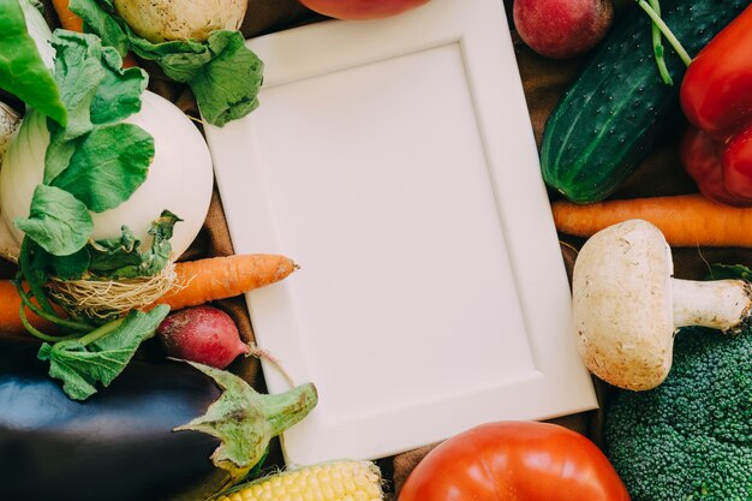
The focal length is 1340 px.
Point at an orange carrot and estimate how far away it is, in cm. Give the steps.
Pixel: (225, 278)
Endpoints: (154, 303), (294, 263)
Apparent size = √((294 - 154)² + (303 - 263)²) = 146 px
Real size ≈ 5.9 cm
Depth = focal length · real size / apparent size = 1340 · 5.9 / 146 = 54.2 cm
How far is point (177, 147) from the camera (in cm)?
50.7
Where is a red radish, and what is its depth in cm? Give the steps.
Pixel: (202, 337)
Endpoints: (159, 327), (249, 347)
Apparent size = √((249 - 159)² + (347 - 327)²) = 92 px
Real size ≈ 3.7 cm
Depth = focal length · real size / apparent size = 1340 · 3.7 / 92 = 53.9 cm
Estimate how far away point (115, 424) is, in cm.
49.6
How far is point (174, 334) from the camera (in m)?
0.540
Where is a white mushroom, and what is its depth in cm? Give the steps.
Pixel: (642, 304)
Endpoints: (574, 299), (750, 311)
Apparent size = √((750 - 574)² + (311 - 299)²) = 176 px
Real size ≈ 6.8 cm
Depth = focal length · real size / apparent size = 1340 · 6.8 / 176 = 51.8 cm
